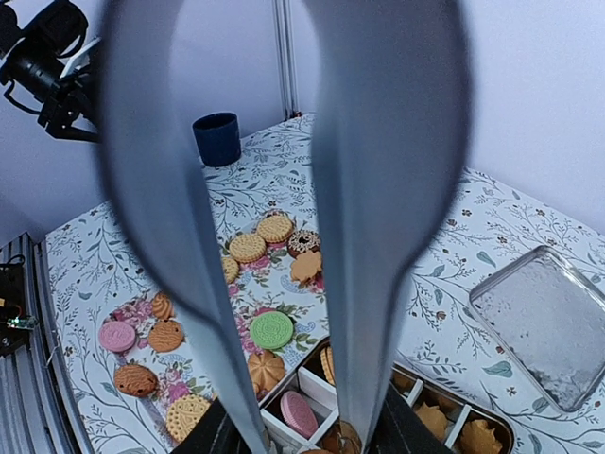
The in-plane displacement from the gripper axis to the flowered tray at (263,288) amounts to 5 cm left and 13 cm down.
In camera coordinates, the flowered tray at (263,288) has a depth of 37 cm.
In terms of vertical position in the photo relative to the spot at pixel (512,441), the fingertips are further up.
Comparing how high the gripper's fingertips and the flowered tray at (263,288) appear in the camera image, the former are lower.
